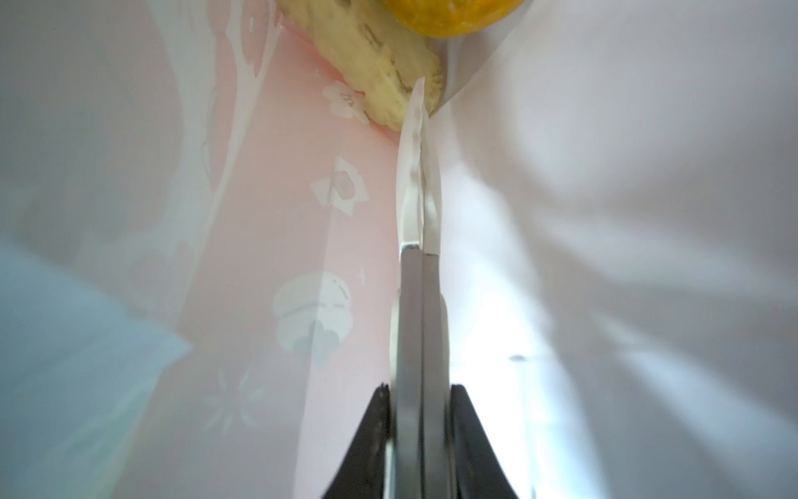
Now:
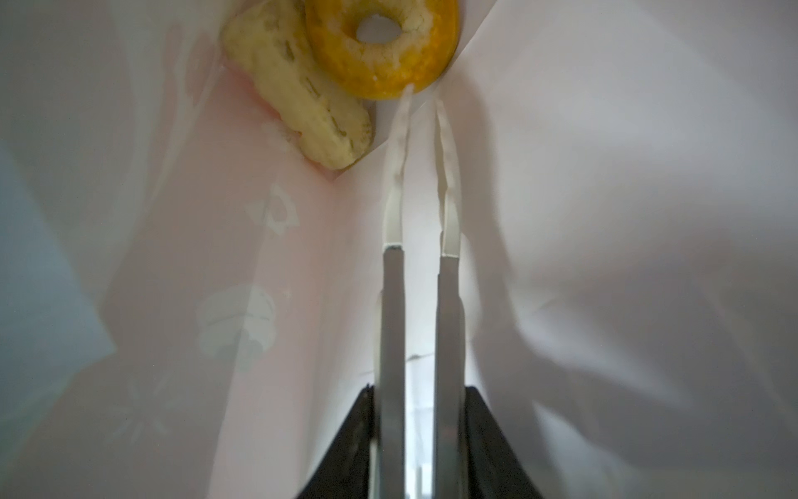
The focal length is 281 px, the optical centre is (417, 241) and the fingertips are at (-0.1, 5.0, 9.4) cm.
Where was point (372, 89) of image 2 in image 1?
[448, 21]
